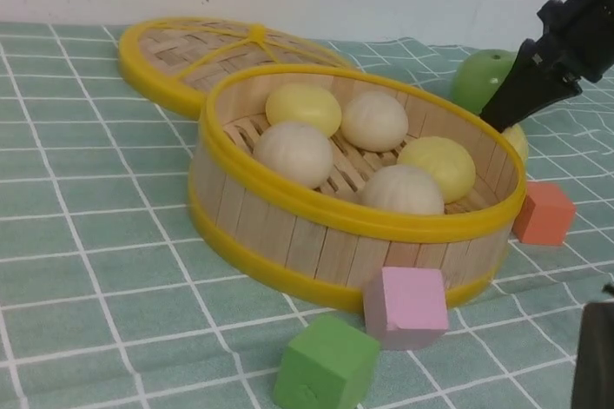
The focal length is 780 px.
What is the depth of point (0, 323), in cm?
35.6
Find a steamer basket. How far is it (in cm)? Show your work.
Pixel: (294, 234)
Endpoints: (196, 149), (508, 233)
Apparent size = √((508 - 196)² + (233 - 149)²) = 323 px
Physical size ≈ 19.1 cm
Distance from the camera = focal length × physical size / apparent size = 780 × 19.1 / 323 = 46.1 cm
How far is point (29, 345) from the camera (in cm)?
35.0
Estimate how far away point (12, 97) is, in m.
0.55
